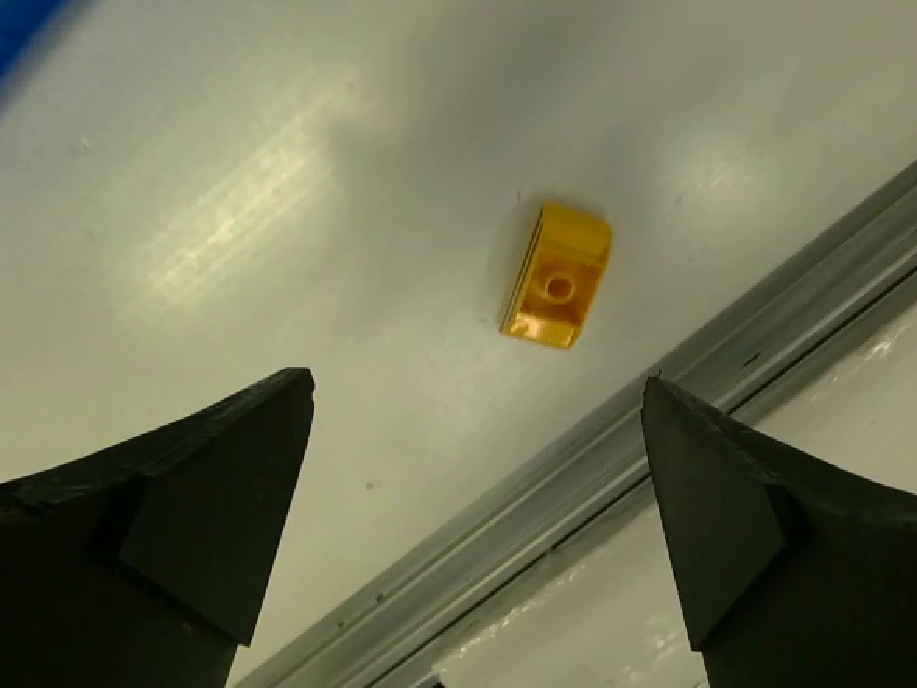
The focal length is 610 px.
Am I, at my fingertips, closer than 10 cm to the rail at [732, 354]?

no

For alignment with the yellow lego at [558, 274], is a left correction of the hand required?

no

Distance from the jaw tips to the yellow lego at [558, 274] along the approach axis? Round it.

4 in

